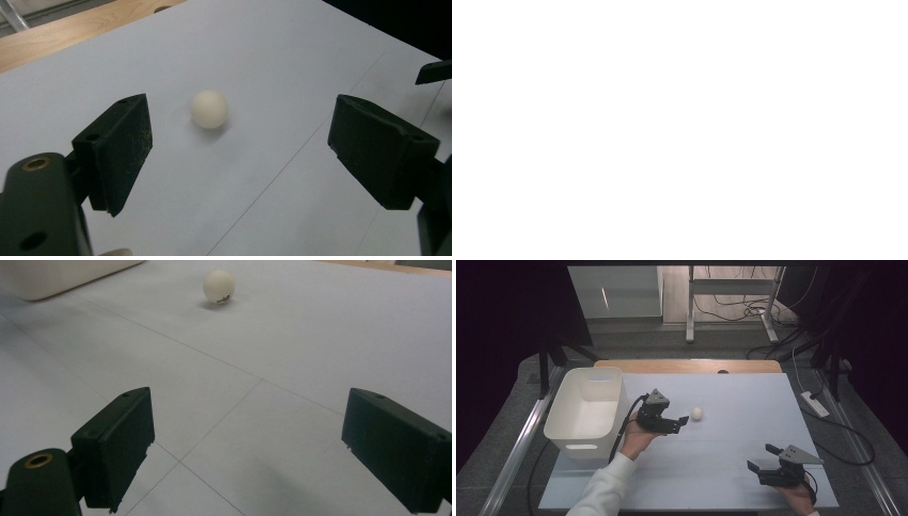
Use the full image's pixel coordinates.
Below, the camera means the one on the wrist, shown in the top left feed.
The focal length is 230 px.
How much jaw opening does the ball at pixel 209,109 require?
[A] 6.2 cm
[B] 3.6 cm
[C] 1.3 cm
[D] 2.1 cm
[B] 3.6 cm

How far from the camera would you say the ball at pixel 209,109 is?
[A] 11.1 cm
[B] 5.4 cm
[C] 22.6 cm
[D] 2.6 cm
[C] 22.6 cm

